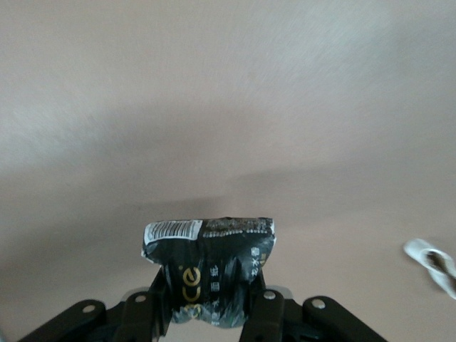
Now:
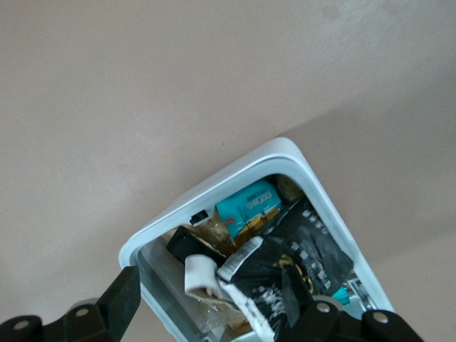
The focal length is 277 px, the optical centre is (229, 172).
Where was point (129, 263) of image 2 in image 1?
moved
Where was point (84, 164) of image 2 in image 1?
out of view
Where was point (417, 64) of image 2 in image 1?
[98, 260]
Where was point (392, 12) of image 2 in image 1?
[78, 211]
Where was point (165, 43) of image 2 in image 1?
out of view
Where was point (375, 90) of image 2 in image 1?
[58, 269]
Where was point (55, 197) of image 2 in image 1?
out of view
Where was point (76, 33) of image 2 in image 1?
out of view
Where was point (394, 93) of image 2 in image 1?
[76, 276]
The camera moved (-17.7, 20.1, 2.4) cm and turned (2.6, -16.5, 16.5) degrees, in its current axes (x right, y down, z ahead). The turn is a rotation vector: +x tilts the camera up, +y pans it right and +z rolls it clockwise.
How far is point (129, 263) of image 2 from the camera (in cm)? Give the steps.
In image 1: it moved, so can't triangulate
Estimated depth ≈ 18.7 cm
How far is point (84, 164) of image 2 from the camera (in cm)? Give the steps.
In image 1: out of view, so can't triangulate
Estimated depth ≈ 31.3 cm
